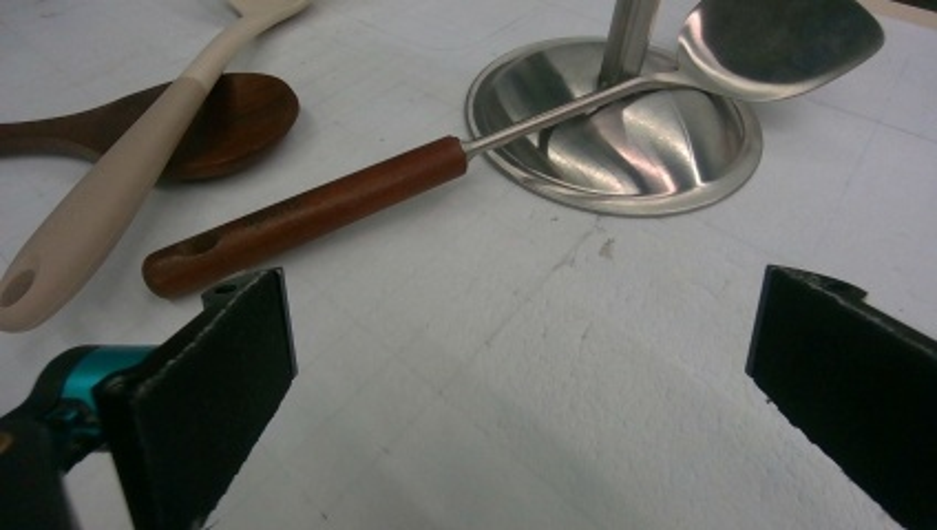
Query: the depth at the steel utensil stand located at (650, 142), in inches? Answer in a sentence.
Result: Seen from the camera, the steel utensil stand located at (650, 142) lies at a depth of 8.6 inches.
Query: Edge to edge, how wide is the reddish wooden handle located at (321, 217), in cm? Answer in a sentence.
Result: A grasp on the reddish wooden handle located at (321, 217) requires a jaw opening of about 1.7 centimetres.
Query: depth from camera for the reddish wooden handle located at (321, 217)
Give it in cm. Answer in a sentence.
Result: The camera sees the reddish wooden handle located at (321, 217) at a depth of 18.4 centimetres.
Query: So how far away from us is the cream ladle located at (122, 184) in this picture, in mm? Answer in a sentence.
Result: The cream ladle located at (122, 184) has a depth from the camera of 179 millimetres.
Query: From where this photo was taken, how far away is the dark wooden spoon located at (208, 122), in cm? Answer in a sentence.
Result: Relative to the camera, the dark wooden spoon located at (208, 122) sits at a depth of 23.3 centimetres.
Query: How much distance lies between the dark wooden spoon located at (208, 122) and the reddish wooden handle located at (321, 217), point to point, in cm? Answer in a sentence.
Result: distance from the dark wooden spoon located at (208, 122) to the reddish wooden handle located at (321, 217) is roughly 10.0 centimetres
